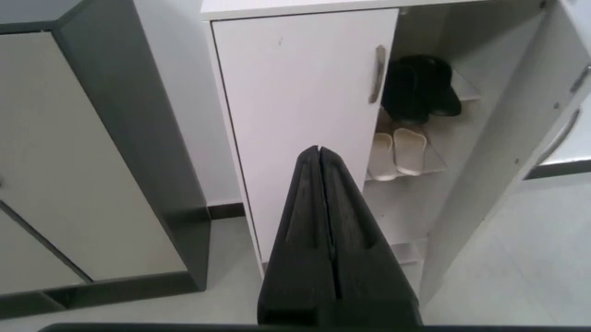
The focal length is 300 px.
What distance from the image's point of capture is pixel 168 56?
0.679 metres

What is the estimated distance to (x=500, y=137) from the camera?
21.29 inches

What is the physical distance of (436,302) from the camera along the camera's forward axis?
88.8 cm

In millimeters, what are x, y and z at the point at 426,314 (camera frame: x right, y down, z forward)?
(372, 407, 858)

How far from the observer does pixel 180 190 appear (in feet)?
2.562

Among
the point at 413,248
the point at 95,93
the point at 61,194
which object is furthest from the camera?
the point at 413,248

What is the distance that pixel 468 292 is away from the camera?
2.955 ft

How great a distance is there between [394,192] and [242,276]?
0.549 metres

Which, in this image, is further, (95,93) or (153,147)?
(153,147)

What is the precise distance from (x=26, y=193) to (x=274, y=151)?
443mm

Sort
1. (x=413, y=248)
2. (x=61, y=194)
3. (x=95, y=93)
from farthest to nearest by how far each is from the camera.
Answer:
(x=413, y=248) > (x=61, y=194) > (x=95, y=93)

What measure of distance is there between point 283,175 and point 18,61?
40.9 centimetres

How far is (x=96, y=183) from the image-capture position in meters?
0.535

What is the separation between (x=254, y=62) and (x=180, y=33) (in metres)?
0.333

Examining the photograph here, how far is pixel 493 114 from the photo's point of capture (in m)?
0.560

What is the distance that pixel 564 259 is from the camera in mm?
957

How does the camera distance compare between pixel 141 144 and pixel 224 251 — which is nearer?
pixel 141 144

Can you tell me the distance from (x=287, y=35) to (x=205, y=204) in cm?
75.6

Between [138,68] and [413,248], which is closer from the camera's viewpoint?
[138,68]

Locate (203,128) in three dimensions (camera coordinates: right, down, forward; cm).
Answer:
(-24.7, -11.3, 83.2)

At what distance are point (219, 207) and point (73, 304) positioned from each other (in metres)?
0.500

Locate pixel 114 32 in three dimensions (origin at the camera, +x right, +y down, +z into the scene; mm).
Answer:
(-299, -229, 507)

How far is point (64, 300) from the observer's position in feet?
2.873
